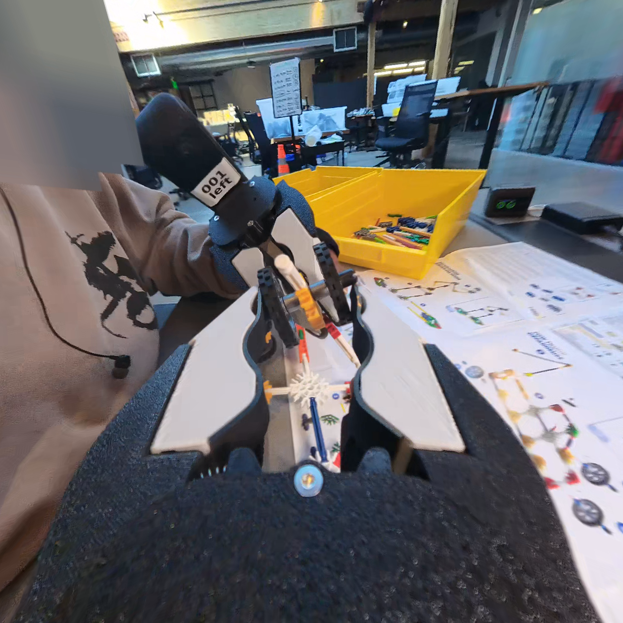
Camera-wise, point 223,421 or point 322,386, which is closer?
=> point 223,421
Please tell me whether point 69,326 or point 380,282 is farther from the camera.
=> point 380,282
How far off is point 272,68 from whoever took this picture? In mm, please.
=> 1908 millimetres
Find the distance between point 291,396 and the camera. In mm, please.
=> 234 millimetres
Point 100,405 — depth? In mm, please.
=> 225 millimetres
